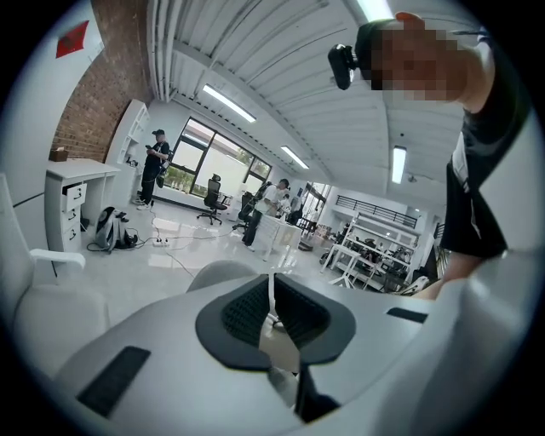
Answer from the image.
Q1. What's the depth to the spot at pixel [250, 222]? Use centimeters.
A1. 240.9 cm, roughly.

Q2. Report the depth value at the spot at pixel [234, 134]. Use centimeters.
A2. I'd say 346.2 cm.

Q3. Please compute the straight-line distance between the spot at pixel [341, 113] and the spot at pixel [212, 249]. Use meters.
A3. Close to 2.879 m.

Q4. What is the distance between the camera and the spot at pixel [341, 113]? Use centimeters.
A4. Depth: 152.4 cm.

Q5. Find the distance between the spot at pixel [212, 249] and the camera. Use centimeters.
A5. The camera is 180.7 cm from the spot at pixel [212, 249].

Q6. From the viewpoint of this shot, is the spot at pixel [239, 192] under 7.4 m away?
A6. Yes.

